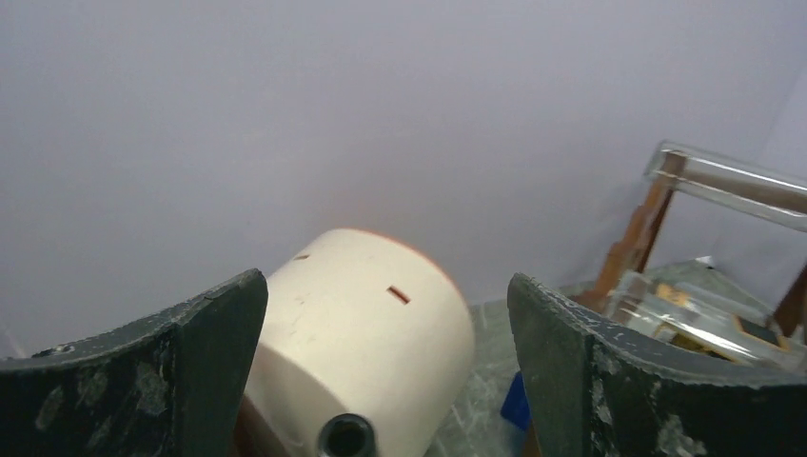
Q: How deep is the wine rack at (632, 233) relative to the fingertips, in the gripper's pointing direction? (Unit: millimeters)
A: It's 203 millimeters.
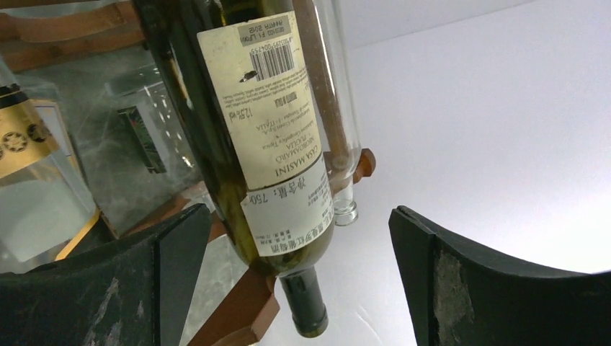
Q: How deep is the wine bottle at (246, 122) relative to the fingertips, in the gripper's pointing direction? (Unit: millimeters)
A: It's 33 millimeters.
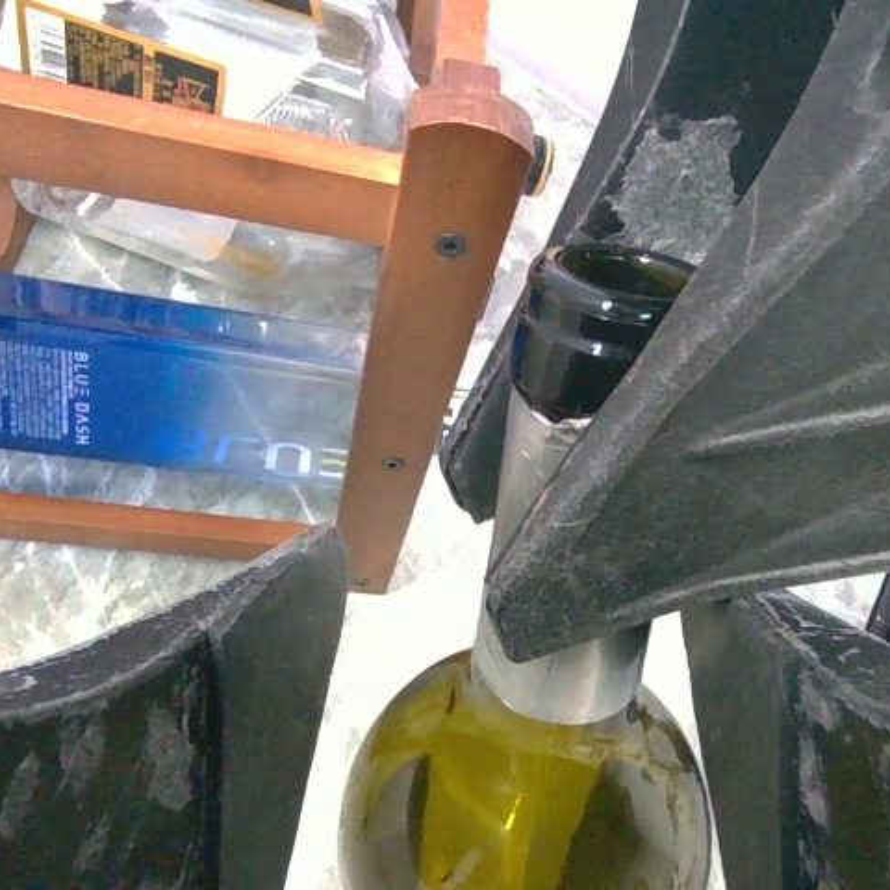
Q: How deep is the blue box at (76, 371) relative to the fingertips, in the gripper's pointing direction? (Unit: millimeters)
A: It's 144 millimeters.
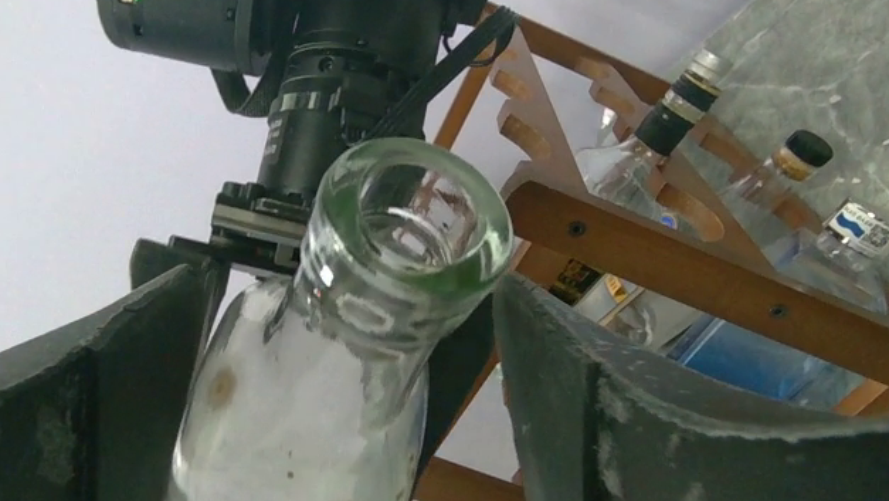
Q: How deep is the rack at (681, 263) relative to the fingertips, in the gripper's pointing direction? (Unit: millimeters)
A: It's 83 millimeters.
